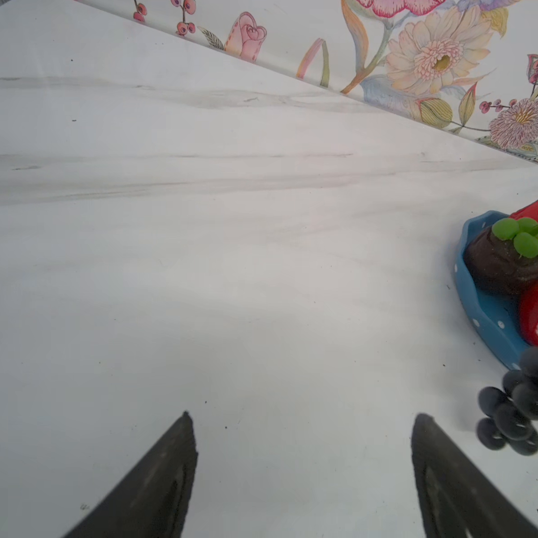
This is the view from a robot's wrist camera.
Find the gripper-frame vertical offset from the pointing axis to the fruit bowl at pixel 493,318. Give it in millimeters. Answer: down 75
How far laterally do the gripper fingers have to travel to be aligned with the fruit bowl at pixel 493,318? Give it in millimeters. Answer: right 167
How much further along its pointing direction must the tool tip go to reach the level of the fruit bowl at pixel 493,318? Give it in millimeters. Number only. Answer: 156
